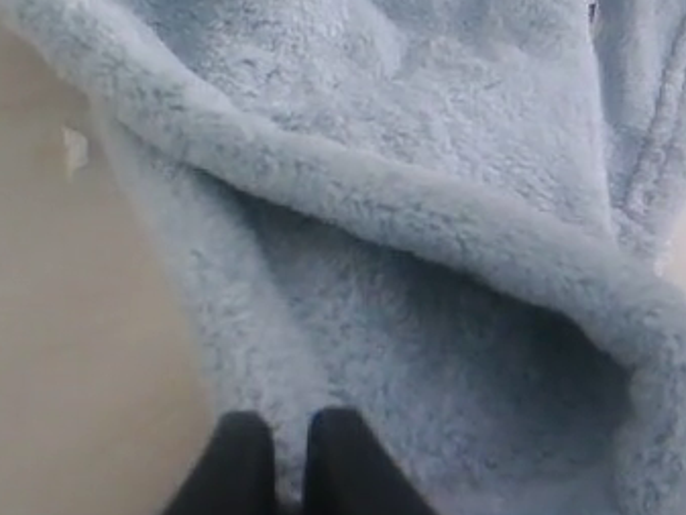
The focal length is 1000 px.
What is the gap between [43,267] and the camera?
0.229m

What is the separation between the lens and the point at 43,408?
0.220 meters

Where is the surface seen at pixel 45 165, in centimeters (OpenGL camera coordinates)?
(-7.1, 2.2, -23.7)

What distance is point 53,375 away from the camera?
0.223 m

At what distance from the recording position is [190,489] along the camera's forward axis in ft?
0.308

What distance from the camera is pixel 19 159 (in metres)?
0.234

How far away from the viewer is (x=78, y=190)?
0.783 feet

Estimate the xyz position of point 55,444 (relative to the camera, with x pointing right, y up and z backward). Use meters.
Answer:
(-0.063, -0.041, -0.218)

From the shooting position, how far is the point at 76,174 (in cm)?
24.0

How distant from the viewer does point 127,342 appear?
233 millimetres

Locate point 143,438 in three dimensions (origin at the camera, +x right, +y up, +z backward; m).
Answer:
(-0.046, -0.042, -0.228)

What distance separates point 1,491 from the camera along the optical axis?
0.210m

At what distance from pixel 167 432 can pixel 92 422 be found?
0.018 metres
